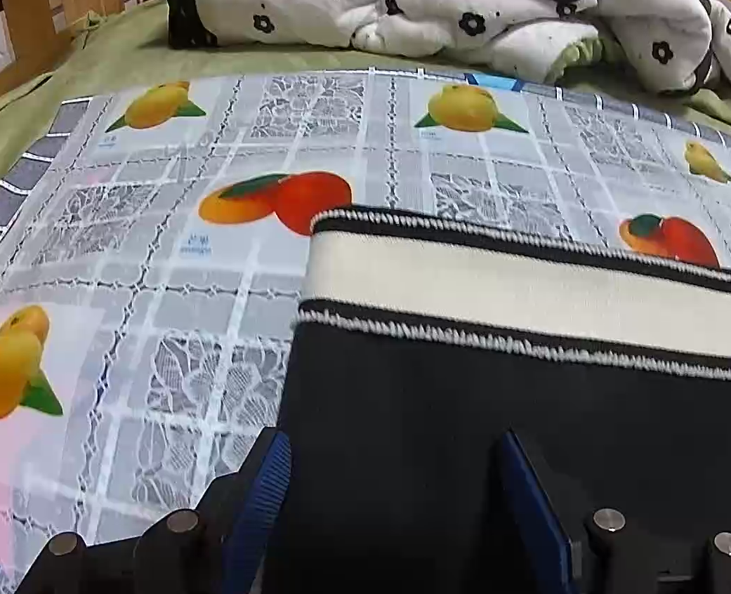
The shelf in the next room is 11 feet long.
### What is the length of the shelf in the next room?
11 feet

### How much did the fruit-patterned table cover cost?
The photo can't show what it cost, so I can't tell.

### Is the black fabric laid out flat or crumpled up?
Laid out flat

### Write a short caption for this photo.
A robot gripper hovers over black fabric with a pale stripe, laid on a fruit-patterned cover.

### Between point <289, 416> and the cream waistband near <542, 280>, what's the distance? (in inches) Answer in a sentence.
A string stretched from point <289, 416> to the cream waistband near <542, 280> would measure 3.8 inches.

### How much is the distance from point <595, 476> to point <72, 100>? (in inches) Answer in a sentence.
distance from point <595, 476> to point <72, 100> is roughly 18.7 inches

